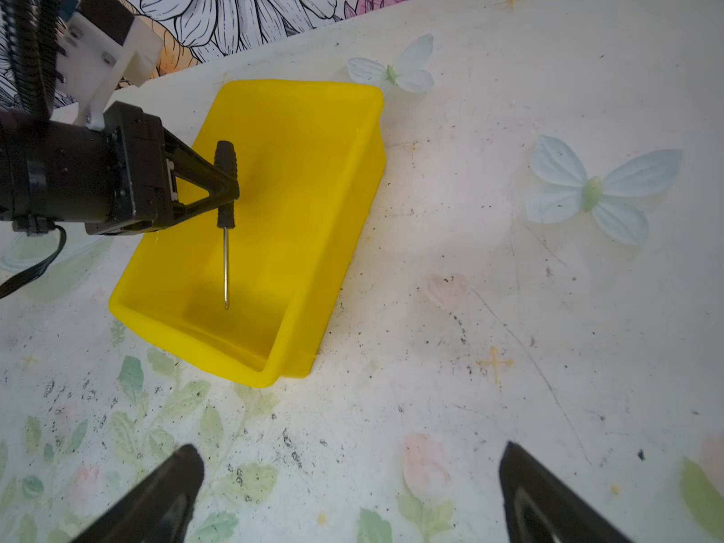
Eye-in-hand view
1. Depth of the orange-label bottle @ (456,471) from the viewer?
Can't see any orange-label bottle
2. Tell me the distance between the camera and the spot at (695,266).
~227 mm
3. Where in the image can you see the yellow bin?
(331,245)
